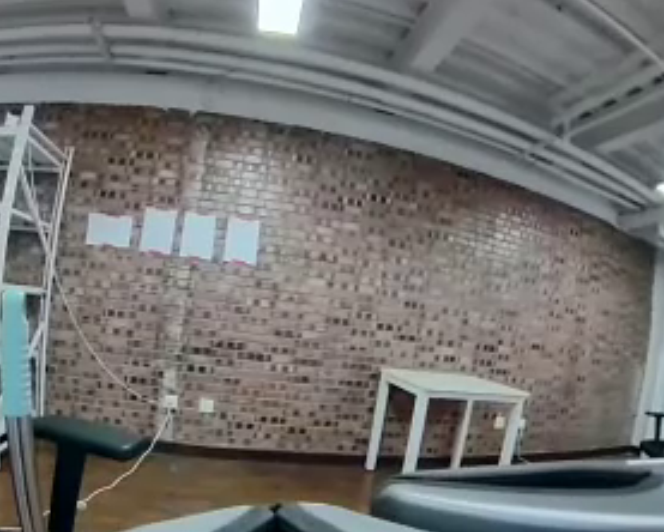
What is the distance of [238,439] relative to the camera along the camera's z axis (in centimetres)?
224.8

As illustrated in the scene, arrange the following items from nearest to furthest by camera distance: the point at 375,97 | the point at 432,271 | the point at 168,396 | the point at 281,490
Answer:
the point at 281,490 < the point at 168,396 < the point at 375,97 < the point at 432,271

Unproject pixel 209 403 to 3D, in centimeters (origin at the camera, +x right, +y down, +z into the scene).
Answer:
(-82.3, 92.6, 222.9)

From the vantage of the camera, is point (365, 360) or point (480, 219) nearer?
point (365, 360)

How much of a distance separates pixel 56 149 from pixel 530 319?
388.1 centimetres

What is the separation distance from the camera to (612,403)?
3.36 m

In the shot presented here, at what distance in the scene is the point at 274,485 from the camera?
1.94 metres

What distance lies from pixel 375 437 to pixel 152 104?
2898 millimetres

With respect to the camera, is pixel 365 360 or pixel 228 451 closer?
pixel 228 451

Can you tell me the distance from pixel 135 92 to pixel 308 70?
1.24 metres

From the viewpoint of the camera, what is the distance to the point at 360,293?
262.1 cm

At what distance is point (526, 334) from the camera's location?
3030 millimetres

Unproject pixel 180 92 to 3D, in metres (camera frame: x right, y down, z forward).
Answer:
(-1.044, -1.299, 2.436)

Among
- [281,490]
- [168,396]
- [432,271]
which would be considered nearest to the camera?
[281,490]

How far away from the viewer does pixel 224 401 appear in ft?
7.41

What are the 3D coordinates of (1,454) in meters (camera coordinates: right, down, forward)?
(-1.971, 1.058, 1.428)

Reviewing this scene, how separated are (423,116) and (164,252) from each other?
206.1cm

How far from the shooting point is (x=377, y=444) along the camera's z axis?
242.3 cm

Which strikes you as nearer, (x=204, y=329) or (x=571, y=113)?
(x=204, y=329)

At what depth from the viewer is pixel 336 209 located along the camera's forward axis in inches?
104.20

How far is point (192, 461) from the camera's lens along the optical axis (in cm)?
204.8

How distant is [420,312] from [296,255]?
3.410ft

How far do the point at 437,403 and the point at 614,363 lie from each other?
2.35m
